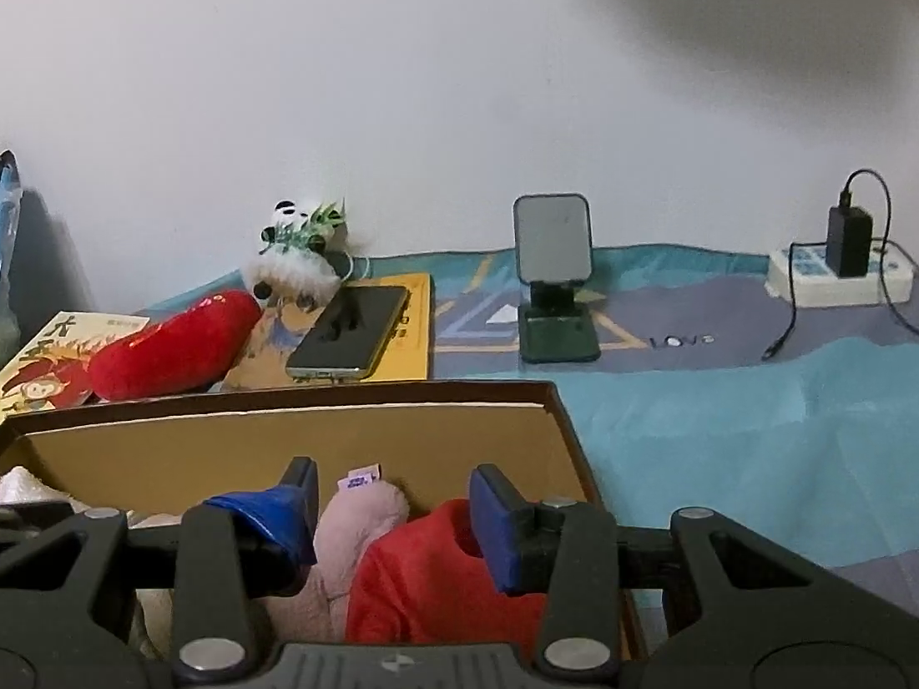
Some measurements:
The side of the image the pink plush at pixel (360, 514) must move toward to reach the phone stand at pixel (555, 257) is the right.
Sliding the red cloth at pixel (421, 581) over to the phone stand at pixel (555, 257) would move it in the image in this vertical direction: up.
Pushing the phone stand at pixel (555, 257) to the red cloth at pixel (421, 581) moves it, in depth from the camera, closer
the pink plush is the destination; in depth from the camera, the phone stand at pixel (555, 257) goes closer
